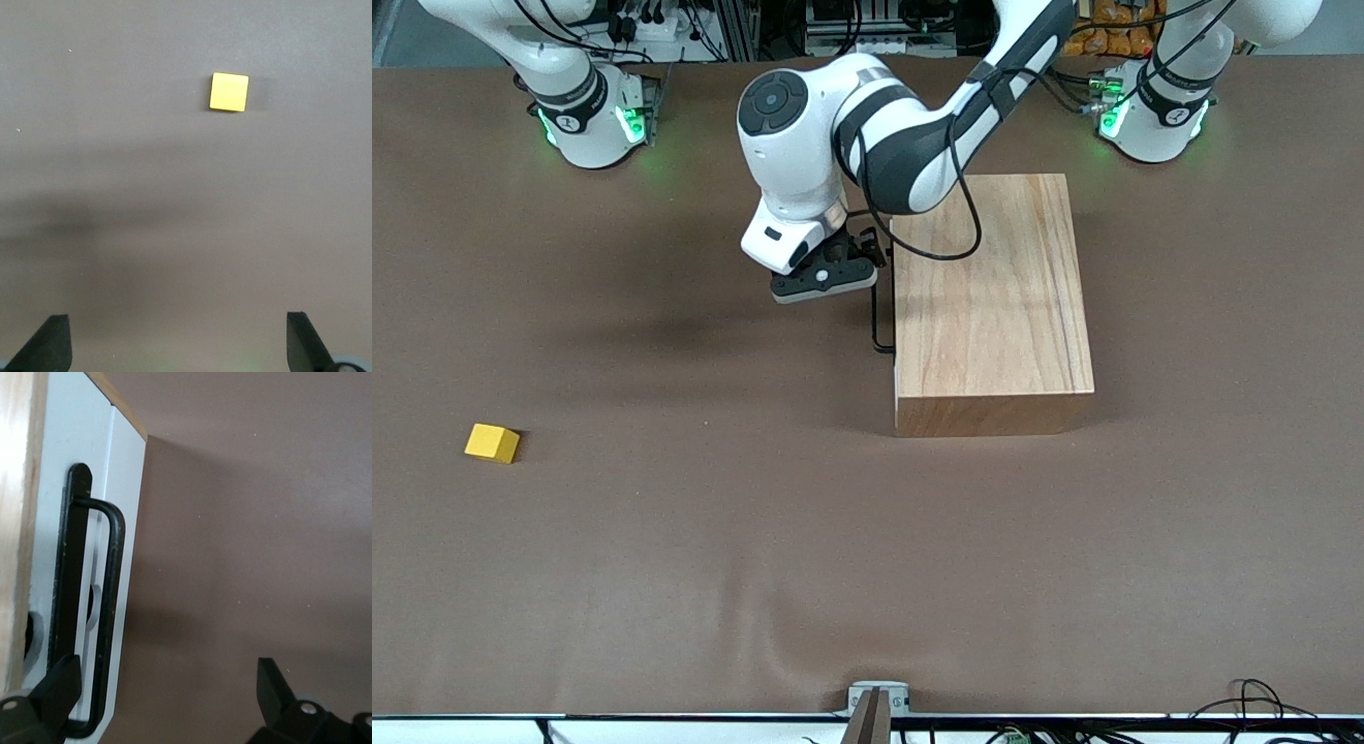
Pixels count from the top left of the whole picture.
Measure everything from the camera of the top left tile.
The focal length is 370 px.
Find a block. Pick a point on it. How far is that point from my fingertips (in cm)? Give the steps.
Where the fingertips would meet: at (178, 319), depth: about 16.4 cm
Block: at (229, 91), depth: about 52.6 cm
Ahead = object depth - fingertip depth = 52.6 - 16.4 = 36.2 cm
Right of the fingertips: about 4.9 cm
Down from the fingertips: about -19.3 cm
Distance = sqrt(ahead^2 + right^2 + down^2) = sqrt(36.2^2 + 4.9^2 + (-19.3)^2) = 41.3 cm
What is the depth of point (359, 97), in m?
0.567
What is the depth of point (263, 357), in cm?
69.2
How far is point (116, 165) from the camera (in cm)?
60.4
